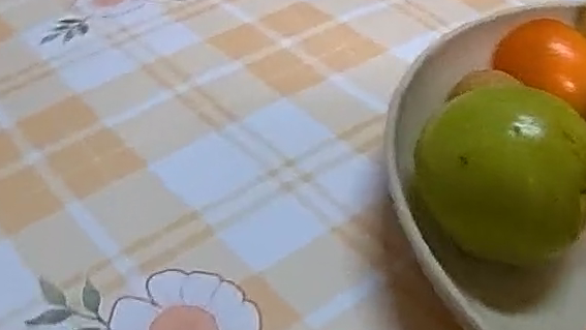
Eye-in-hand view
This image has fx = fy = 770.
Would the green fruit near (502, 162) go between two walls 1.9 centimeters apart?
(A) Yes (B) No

B

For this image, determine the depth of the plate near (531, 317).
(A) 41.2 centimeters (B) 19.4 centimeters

B

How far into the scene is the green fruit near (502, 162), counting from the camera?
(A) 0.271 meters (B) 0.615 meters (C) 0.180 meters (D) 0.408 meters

C

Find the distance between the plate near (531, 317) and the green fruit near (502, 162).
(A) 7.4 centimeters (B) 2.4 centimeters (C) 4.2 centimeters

C

